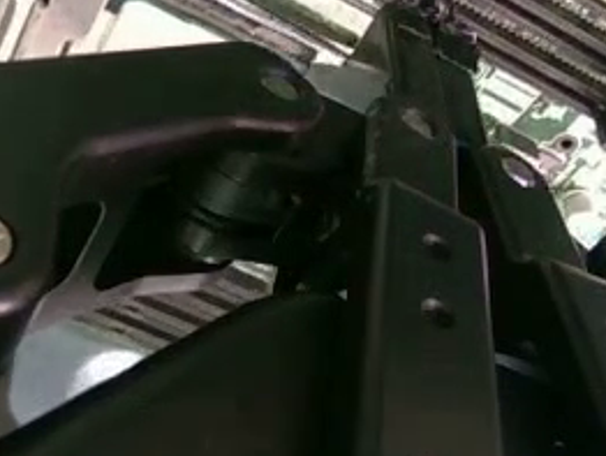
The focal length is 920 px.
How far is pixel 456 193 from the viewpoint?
0.363ft

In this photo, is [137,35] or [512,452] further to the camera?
[137,35]

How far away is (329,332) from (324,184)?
0.099 ft

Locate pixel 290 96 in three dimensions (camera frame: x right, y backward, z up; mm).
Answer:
(-1, -110, 16)

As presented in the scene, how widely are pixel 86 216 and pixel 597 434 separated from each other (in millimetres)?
54

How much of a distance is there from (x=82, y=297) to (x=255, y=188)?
0.075 feet

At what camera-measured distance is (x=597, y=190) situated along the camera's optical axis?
20.7 cm

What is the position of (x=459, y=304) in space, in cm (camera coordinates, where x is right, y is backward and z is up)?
(1.5, -8.7, -0.7)

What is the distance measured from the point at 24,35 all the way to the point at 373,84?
87 millimetres

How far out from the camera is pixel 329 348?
0.279 ft

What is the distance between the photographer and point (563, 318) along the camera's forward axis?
0.093 m

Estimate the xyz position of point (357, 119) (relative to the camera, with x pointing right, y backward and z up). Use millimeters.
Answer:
(7, -122, 15)

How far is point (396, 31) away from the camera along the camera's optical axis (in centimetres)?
14.8

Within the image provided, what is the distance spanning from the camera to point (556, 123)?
196mm

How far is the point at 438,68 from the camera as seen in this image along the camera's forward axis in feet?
0.473

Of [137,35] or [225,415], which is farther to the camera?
[137,35]

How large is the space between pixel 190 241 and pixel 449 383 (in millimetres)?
42

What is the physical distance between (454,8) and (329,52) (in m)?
0.026

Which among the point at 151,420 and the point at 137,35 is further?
the point at 137,35

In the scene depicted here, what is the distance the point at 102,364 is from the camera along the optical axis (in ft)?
0.844

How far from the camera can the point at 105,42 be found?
18.3 centimetres
